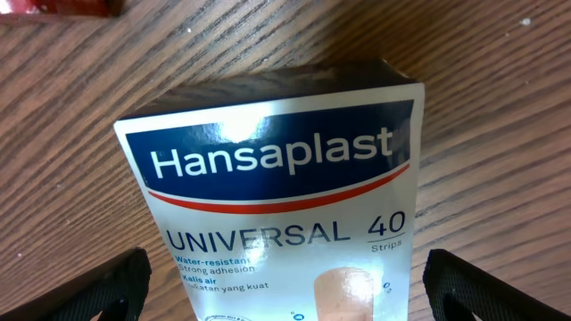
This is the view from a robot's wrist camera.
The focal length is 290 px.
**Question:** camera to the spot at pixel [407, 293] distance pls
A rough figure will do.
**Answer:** 96 mm

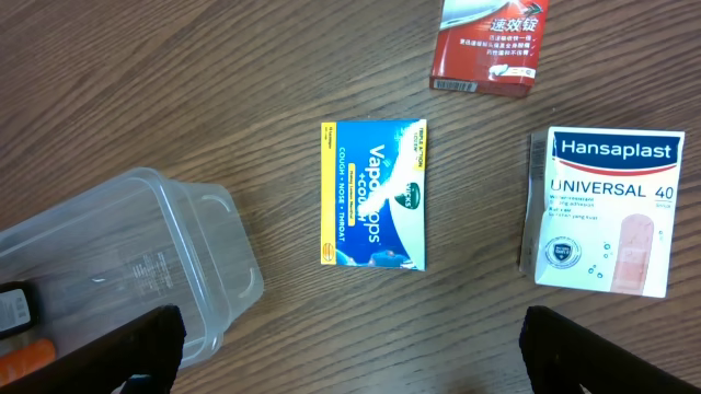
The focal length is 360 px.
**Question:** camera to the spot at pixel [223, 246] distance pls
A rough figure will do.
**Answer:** 269 mm

